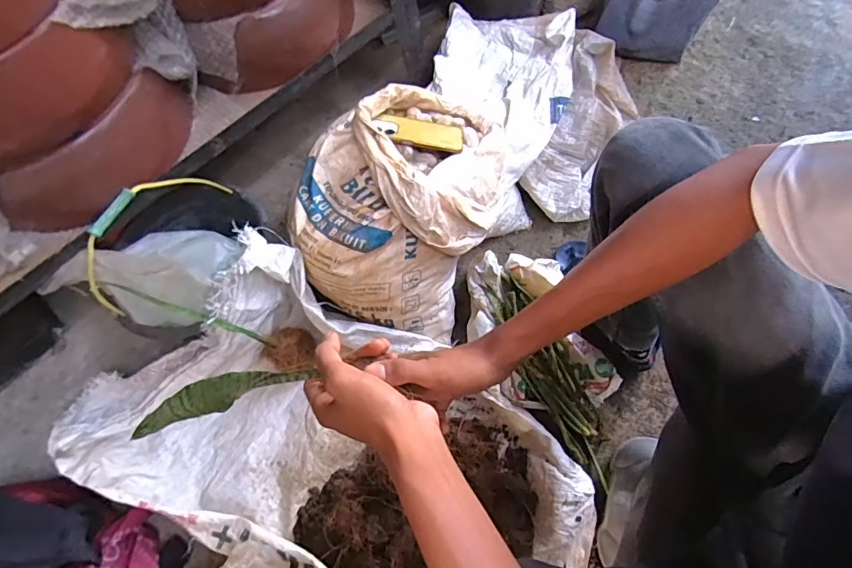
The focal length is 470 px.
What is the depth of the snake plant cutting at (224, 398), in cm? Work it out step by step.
Edge pixels: (135, 427), (315, 370)
True size ≈ 17.7 cm
Apparent size = √((315 − 135)² + (427 − 370)²) = 189 px
Distance = focal length × true size / apparent size = 470 × 17.7 / 189 = 44.0 cm
